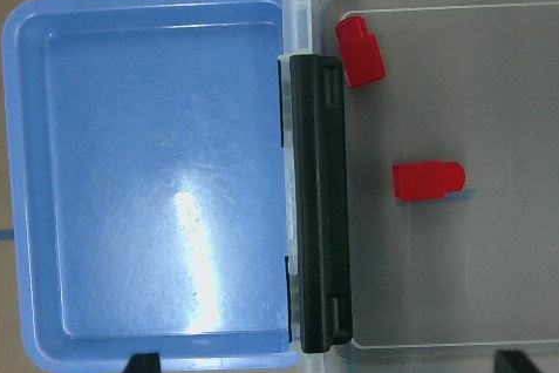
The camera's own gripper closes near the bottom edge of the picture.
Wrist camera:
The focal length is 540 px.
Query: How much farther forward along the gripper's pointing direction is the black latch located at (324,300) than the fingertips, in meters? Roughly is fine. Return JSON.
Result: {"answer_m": 0.16}
